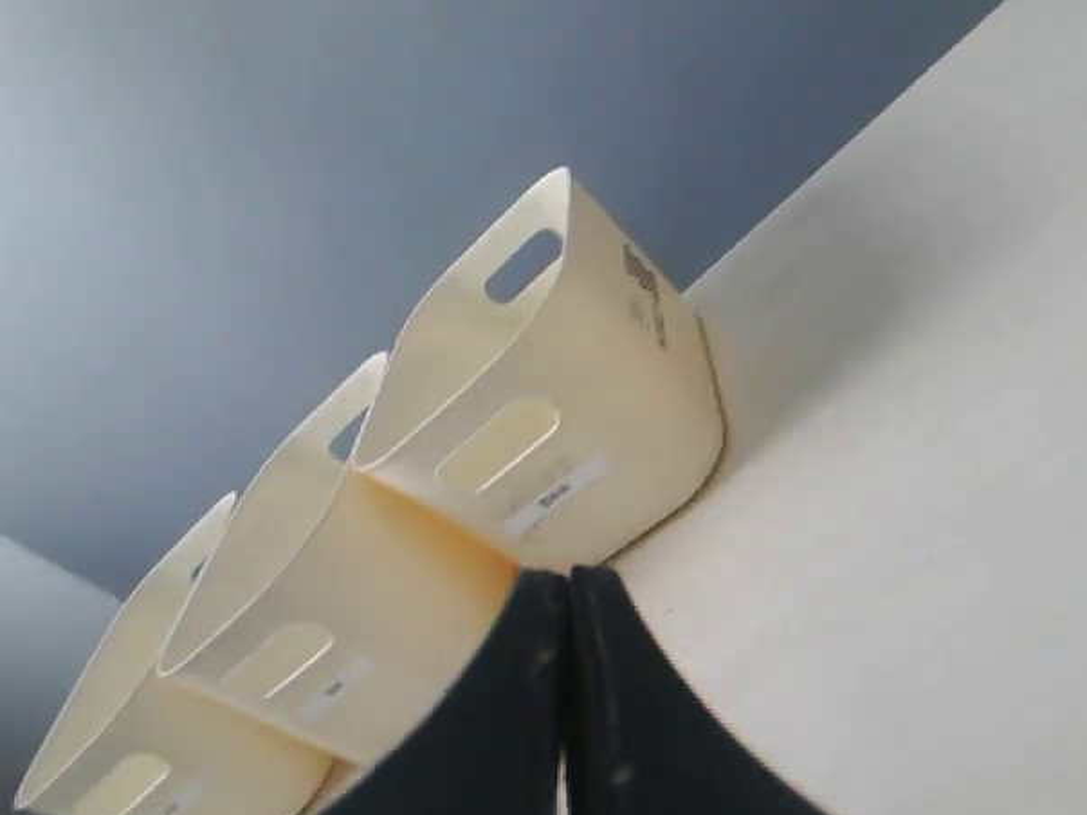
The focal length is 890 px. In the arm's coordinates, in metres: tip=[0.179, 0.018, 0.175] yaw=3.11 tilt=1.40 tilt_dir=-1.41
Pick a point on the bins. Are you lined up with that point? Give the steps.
Bins: at (541, 388)
Going straight down, the gripper lands: below the picture
Error right in the picture ≈ -0.121 m
Error up in the picture ≈ 0.284 m
Picture right, in the arm's axes = (cos(yaw), sin(yaw)) = (cos(3.11), sin(3.11)) = (-1.000, 0.032)
Picture up, in the arm's axes = (-sin(yaw), cos(yaw)) = (-0.032, -1.000)
Move = error right * picture right + error up * picture up = -0.121 * (-1.000, 0.032) + 0.284 * (-0.032, -1.000) = (0.112, -0.288) m
Target = tip + move = (0.179, 0.018) + (0.112, -0.288) = (0.291, -0.270) m
Length of the move = sqrt(0.112^2 + (-0.288)^2) = 0.309 m
Lined up (within 0.02 m)? 0.309 >= 0.02, so no
